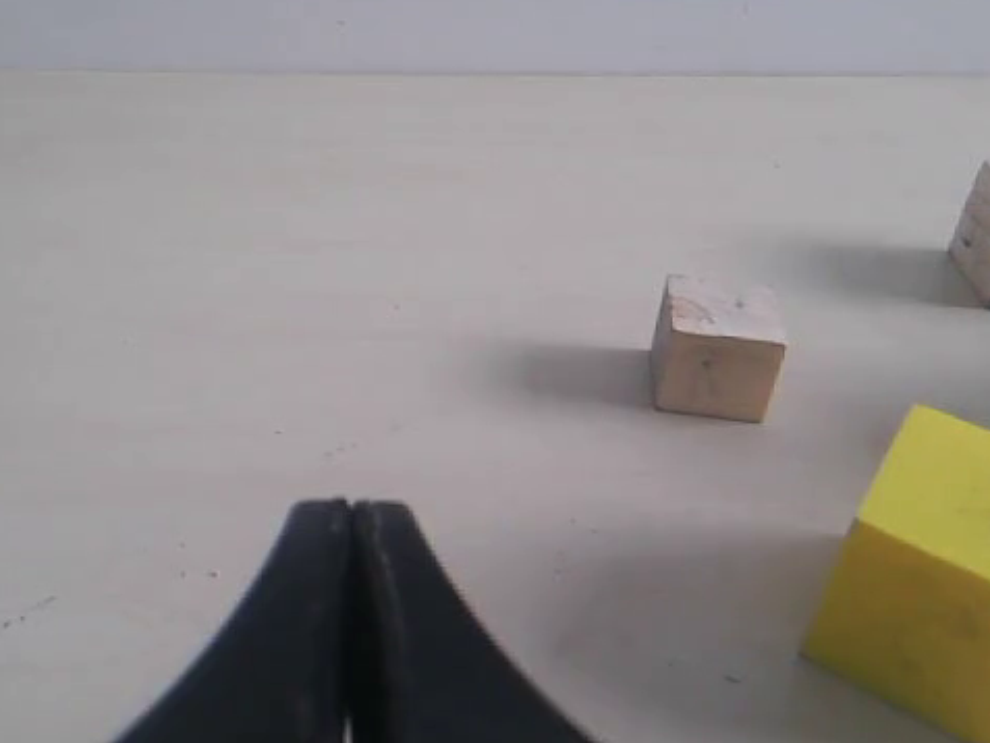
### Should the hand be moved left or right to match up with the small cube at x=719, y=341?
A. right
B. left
A

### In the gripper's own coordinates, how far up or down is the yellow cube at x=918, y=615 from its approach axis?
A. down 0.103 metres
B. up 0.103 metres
A

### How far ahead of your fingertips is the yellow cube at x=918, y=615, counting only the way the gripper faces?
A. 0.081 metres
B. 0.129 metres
B

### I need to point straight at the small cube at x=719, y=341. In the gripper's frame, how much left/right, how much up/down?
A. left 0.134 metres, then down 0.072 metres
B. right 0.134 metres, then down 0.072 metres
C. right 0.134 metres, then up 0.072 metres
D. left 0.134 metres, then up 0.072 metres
B

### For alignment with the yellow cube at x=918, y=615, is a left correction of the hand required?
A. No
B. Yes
A

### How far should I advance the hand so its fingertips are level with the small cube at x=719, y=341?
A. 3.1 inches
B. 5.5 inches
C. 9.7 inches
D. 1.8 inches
C

